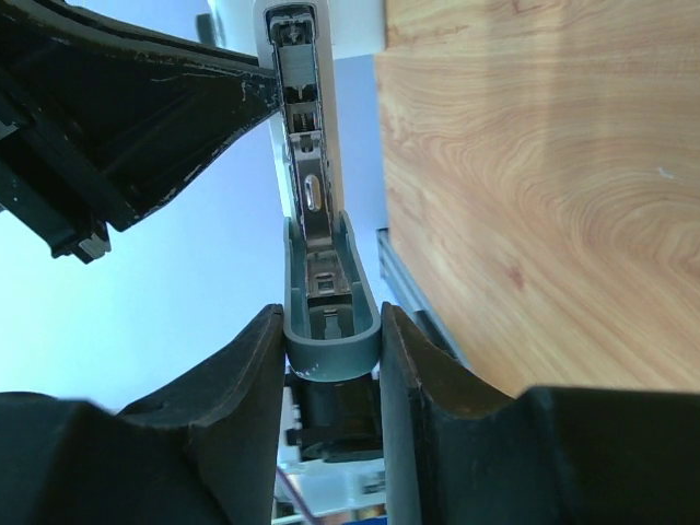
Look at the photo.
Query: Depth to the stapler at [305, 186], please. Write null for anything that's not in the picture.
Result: Around 16.6 cm.
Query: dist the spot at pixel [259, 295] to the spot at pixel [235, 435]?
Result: Around 65.4 cm.
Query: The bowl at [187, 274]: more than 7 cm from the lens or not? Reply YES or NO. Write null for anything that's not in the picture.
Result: null
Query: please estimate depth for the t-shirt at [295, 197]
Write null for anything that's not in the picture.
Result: null
